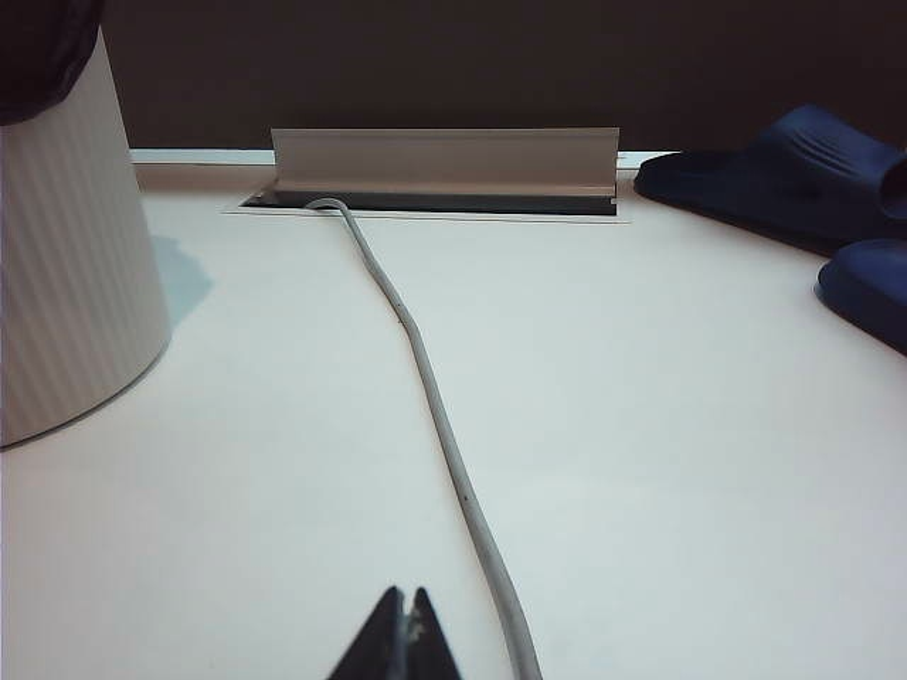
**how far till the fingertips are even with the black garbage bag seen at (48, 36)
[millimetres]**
247 millimetres

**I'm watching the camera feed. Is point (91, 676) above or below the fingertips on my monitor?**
Below

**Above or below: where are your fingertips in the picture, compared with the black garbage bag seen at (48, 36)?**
Below

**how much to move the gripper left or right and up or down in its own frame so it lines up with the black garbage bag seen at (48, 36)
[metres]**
Left 0.179 metres / up 0.047 metres

